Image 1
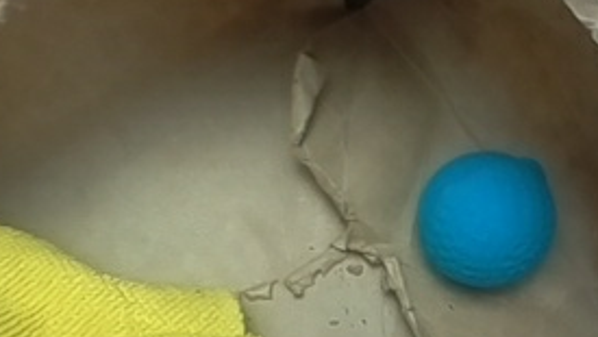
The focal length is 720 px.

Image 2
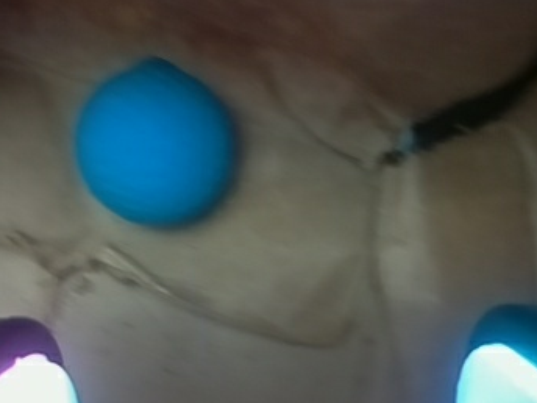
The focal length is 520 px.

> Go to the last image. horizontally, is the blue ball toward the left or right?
left
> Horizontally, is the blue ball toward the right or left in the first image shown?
right
